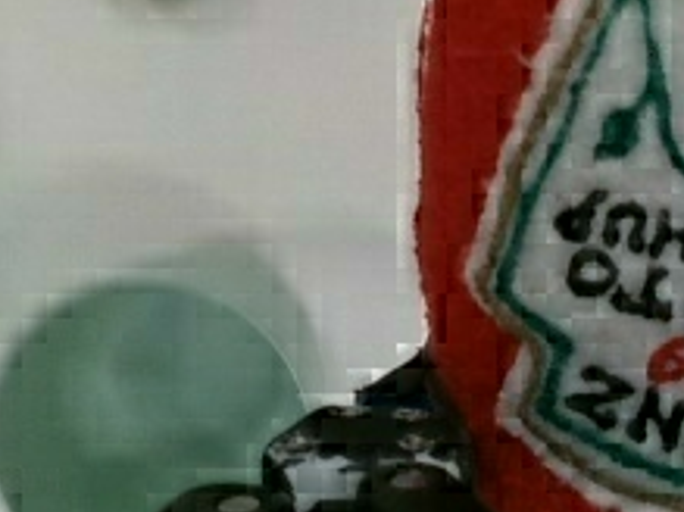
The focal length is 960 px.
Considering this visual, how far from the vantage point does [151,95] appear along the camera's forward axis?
0.379 m

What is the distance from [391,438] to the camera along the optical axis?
0.401 ft

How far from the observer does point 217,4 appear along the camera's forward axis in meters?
0.377

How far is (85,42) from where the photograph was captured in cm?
38.1

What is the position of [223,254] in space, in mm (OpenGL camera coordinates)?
(-46, 1, -378)

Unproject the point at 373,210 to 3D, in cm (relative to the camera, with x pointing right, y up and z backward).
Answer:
(1.2, 1.8, -37.6)

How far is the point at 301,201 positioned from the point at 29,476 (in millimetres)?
145

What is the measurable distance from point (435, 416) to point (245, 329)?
254 mm

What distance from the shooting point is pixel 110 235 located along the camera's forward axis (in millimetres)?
381

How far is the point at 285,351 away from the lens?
0.377m

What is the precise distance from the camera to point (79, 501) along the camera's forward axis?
378 millimetres

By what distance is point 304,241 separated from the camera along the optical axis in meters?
0.376

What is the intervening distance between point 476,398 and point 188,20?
0.291 meters

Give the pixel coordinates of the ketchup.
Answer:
(682,204)

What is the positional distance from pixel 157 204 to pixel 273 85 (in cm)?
6.4
